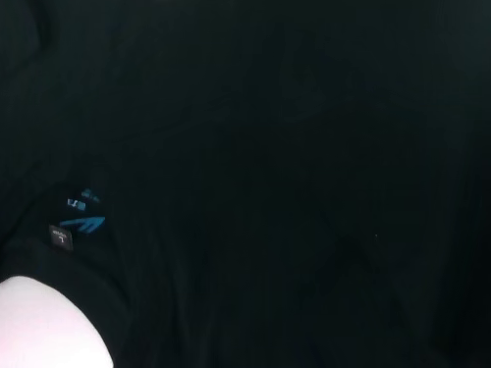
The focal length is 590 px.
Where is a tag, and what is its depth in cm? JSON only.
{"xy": [61, 236], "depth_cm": 34.0}
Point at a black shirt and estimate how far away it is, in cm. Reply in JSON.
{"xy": [257, 103], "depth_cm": 28.1}
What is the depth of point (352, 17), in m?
0.26
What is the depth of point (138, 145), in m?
0.33
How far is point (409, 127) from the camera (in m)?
0.23
